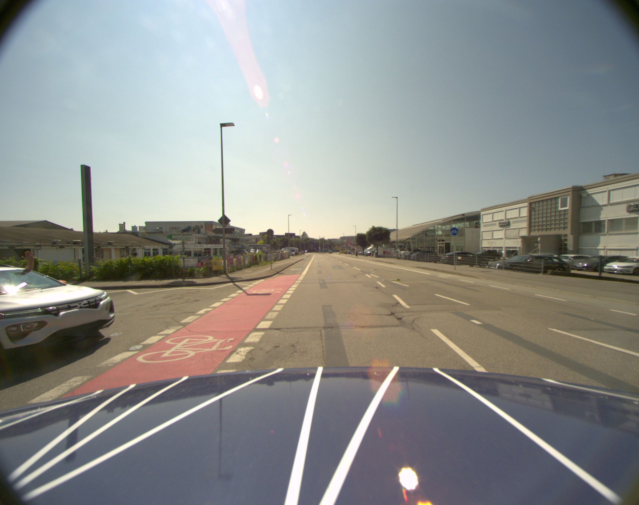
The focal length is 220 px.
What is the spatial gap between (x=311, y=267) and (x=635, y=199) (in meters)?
31.4

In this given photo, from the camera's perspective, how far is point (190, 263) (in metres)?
12.8

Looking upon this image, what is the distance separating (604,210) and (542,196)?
6.30 meters

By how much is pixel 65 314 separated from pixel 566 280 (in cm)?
1740

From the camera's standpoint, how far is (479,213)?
48935 millimetres

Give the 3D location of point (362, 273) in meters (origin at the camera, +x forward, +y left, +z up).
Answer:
(15.48, -2.89, -1.24)

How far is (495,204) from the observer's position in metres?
37.8

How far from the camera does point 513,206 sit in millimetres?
34321

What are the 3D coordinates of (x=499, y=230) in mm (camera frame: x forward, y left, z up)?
(37255, -29618, 4007)

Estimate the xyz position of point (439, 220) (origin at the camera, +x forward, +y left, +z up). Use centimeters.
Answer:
(4950, -2613, 772)

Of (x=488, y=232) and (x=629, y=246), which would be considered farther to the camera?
(x=488, y=232)

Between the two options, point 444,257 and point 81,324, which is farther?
point 444,257

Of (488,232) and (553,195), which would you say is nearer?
(553,195)

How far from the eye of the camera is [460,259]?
19.1 metres

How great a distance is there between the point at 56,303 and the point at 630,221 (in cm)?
3876

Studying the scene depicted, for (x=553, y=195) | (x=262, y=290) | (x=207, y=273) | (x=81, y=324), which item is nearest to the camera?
(x=81, y=324)

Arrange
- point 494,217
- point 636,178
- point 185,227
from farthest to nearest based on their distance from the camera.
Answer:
point 185,227
point 494,217
point 636,178

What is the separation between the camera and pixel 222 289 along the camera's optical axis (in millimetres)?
9858

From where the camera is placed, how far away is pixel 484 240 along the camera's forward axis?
4055 cm

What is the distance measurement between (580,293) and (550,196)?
28384 millimetres

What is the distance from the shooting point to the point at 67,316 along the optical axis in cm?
344

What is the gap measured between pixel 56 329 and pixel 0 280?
1664 mm

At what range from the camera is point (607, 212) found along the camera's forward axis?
76.2 ft
